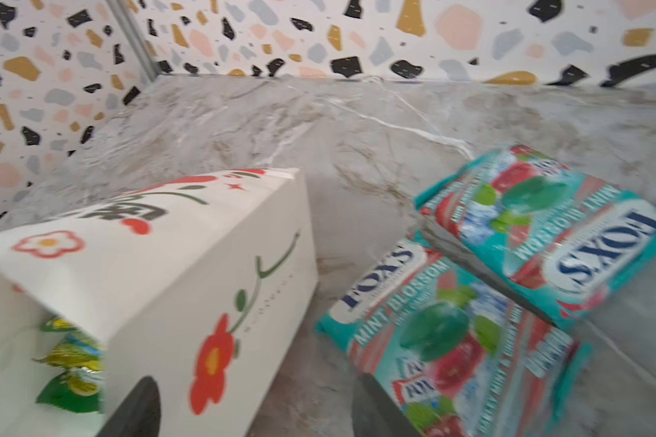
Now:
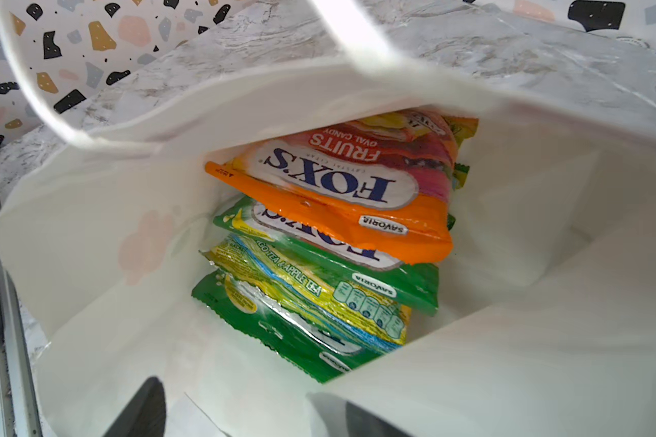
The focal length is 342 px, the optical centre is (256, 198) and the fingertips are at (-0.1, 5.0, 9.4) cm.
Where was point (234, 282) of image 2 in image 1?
[78, 375]
